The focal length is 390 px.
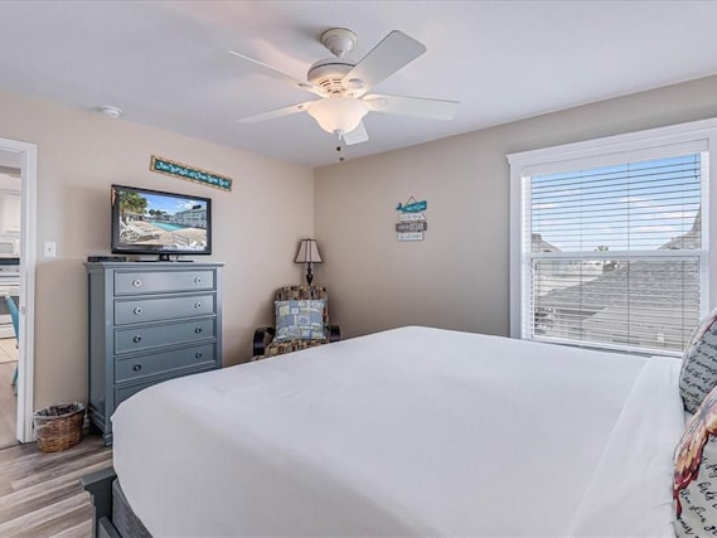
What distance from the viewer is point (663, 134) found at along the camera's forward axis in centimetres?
252

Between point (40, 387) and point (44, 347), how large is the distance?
0.29 meters

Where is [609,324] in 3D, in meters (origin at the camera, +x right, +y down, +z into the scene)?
(1.84, 0.41, 2.82)

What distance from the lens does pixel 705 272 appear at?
96.1 inches

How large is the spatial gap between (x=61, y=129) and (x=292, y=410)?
2.99 m

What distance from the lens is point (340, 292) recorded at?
14.7 feet

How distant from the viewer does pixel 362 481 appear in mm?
843

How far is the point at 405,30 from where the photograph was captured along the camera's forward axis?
1963 millimetres

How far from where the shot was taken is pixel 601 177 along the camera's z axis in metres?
2.83

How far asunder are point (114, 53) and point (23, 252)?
1571 mm

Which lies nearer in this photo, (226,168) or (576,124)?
(576,124)

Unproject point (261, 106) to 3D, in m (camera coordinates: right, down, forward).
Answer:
(-0.71, -1.19, 2.89)

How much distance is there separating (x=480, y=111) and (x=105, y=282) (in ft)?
9.88

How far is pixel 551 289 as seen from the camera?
3.11m

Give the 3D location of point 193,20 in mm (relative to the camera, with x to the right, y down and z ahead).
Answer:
(-786, -1184, 1888)

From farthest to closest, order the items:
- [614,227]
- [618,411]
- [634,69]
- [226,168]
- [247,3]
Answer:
[226,168]
[614,227]
[634,69]
[247,3]
[618,411]

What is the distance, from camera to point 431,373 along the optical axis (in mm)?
1683

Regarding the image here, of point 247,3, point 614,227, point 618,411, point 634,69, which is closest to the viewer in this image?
point 618,411

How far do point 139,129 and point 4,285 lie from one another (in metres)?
4.50

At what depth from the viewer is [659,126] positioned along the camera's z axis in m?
2.54

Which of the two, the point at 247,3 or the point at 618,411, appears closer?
the point at 618,411

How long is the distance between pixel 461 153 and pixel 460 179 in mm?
234

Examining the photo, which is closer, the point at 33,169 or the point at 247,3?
the point at 247,3
